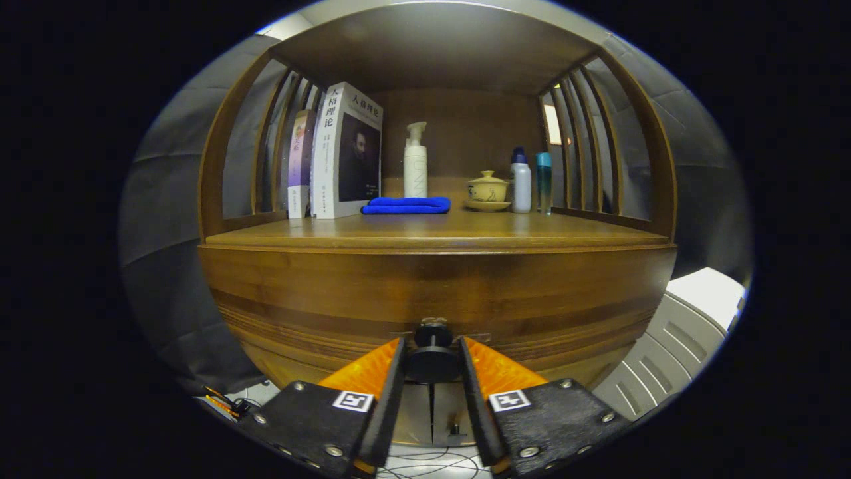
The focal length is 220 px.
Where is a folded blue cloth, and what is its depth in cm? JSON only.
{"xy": [405, 205], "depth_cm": 33.7}
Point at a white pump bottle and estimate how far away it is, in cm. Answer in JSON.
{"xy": [415, 163], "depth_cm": 35.9}
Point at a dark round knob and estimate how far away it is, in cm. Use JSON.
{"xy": [433, 356], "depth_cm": 11.3}
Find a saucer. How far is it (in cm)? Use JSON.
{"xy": [488, 207], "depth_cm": 35.6}
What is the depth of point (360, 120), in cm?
30.2
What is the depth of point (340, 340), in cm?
16.1
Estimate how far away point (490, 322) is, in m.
0.152
